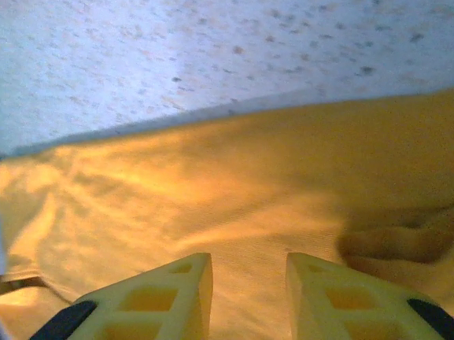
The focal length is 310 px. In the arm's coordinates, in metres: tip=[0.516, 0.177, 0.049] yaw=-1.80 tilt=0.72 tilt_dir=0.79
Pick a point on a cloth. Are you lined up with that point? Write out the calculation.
Cloth: at (382, 182)
Spot straight below the gripper: (297, 237)
Error right in the image ≈ 0.030 m
Error up in the image ≈ 0.025 m
Image right, in the arm's axes = (cos(yaw), sin(yaw)) = (cos(-1.80), sin(-1.80)) = (-0.227, -0.974)
Image up, in the arm's axes = (-sin(yaw), cos(yaw)) = (0.974, -0.227)
Move = error right × image right + error up × image up = 0.030 × (-0.227, -0.974) + 0.025 × (0.974, -0.227) = (0.018, -0.035) m
New position = tip + move = (0.516, 0.177) + (0.018, -0.035) = (0.534, 0.142) m
Distance to move = √(0.018² + (-0.035)²) = 0.039 m
Lined up (within 0.02 m)? 0.039 ≥ 0.02, so no
